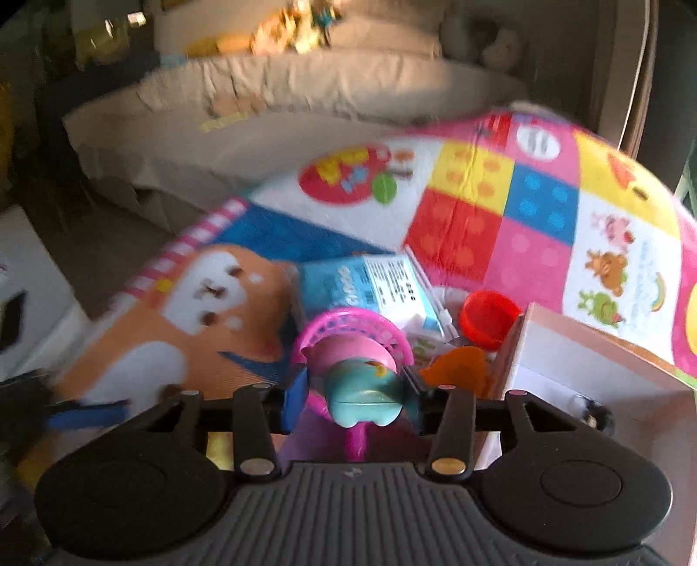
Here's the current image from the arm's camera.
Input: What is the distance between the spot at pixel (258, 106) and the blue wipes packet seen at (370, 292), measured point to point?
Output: 130.3 cm
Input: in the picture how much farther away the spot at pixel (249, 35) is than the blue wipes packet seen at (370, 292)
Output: 97.7 cm
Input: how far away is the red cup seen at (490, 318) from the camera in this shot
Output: 28.2 cm
